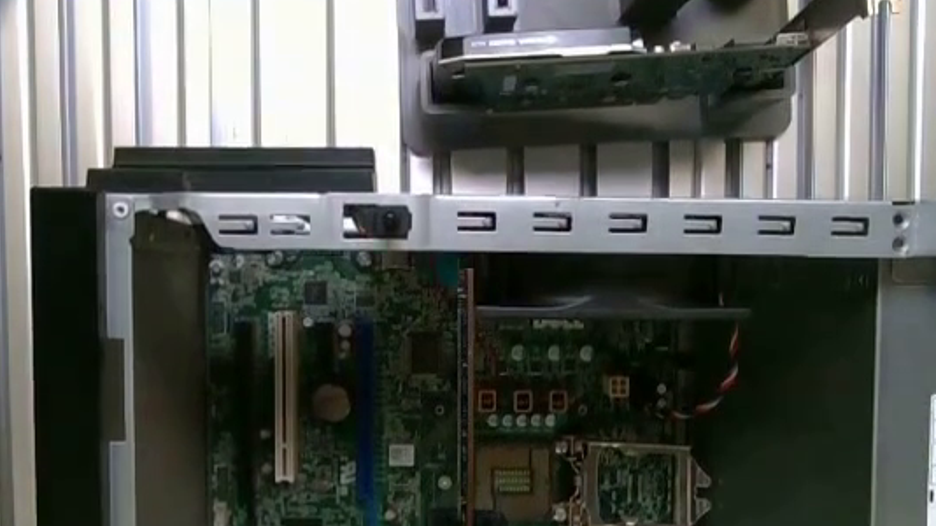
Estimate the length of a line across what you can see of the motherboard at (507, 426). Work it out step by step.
Physical span ≈ 24.8 cm
Opposite edges: (210, 428), (685, 425)
Apparent span = √((685 - 210)² + (428 - 425)²) = 475 px
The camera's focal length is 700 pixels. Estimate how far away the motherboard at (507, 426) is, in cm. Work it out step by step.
Depth = focal length · physical span / apparent span = 700 · 24.8 / 475 = 36.5 cm
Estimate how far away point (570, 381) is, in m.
0.361
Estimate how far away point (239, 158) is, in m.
0.230
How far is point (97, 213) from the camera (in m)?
0.199
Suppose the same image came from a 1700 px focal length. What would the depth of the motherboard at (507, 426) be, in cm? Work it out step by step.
Depth = focal length · physical span / apparent span = 1700 · 24.8 / 475 = 88.8 cm
